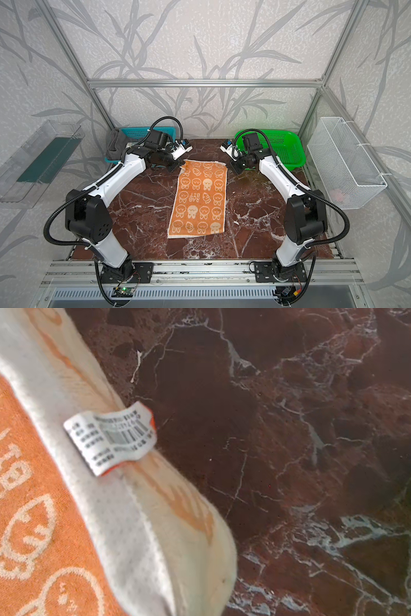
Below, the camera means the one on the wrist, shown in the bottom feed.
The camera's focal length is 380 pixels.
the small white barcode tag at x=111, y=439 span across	14mm.
